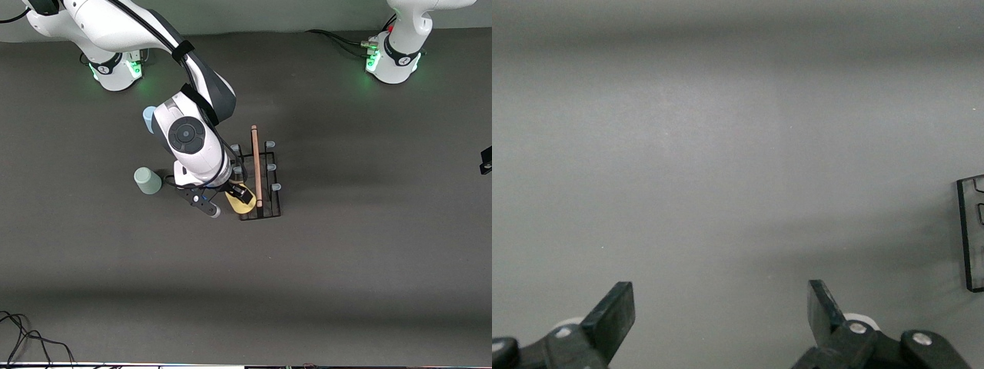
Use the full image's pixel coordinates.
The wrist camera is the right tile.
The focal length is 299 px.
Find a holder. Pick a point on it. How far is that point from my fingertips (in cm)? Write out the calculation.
Where the fingertips would meet: pixel (721, 300), depth: about 16.4 cm
Holder: pixel (970, 230), depth: about 57.8 cm
Ahead = object depth - fingertip depth = 57.8 - 16.4 = 41.4 cm
Right of the fingertips: about 46.1 cm
Down from the fingertips: about 2.2 cm
Distance = sqrt(ahead^2 + right^2 + down^2) = sqrt(41.4^2 + 46.1^2 + 2.2^2) = 62.0 cm
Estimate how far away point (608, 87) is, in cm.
54.4
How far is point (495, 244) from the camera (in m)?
0.569
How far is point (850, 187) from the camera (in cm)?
56.8
